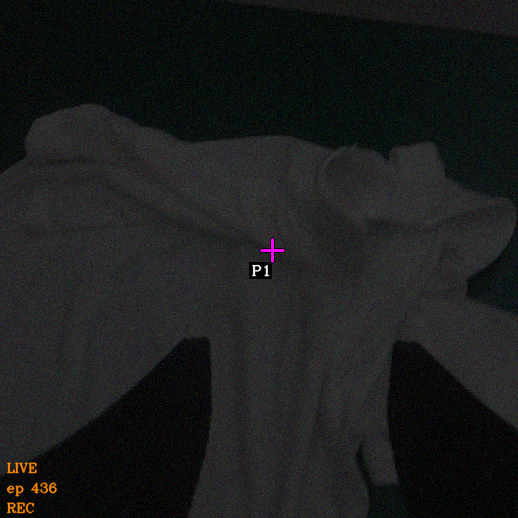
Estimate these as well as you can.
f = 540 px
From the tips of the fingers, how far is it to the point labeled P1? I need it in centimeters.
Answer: 31.5
